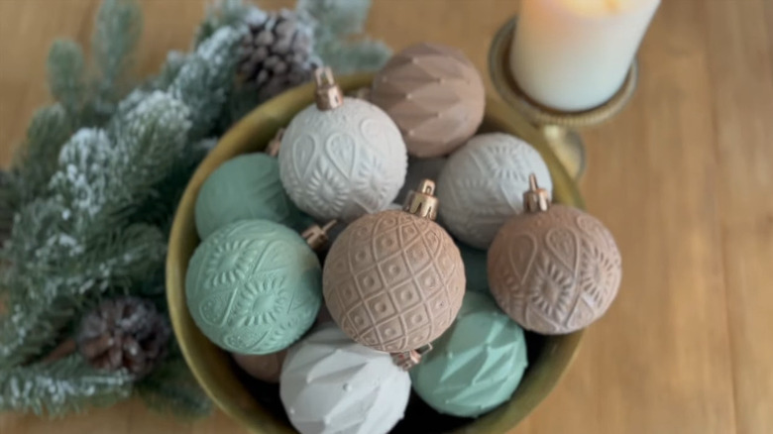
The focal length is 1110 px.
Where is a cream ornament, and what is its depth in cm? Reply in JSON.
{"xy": [342, 157], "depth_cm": 53.2}
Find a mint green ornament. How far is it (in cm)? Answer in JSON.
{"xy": [254, 286], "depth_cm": 51.0}
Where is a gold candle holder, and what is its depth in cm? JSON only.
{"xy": [552, 117], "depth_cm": 61.0}
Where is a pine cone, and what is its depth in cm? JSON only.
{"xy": [124, 336], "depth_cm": 58.9}
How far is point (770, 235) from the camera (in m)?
0.65
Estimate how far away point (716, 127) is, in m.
0.68
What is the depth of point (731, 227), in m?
0.65
